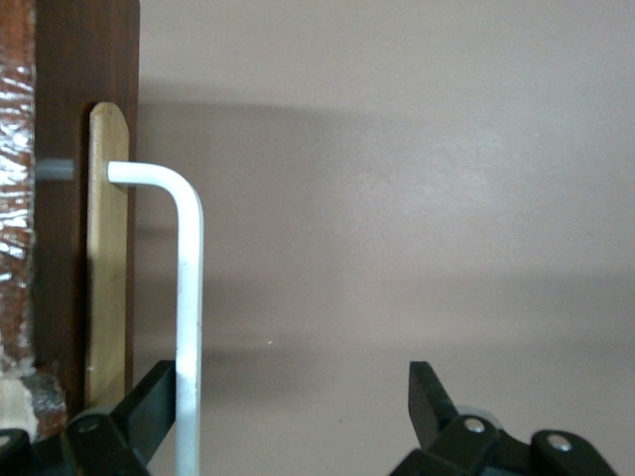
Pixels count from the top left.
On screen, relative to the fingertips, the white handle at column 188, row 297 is higher.
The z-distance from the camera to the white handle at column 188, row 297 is 13 centimetres.
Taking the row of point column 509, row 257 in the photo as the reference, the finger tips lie below it.
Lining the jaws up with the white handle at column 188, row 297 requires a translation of 4 centimetres left and 5 centimetres up.
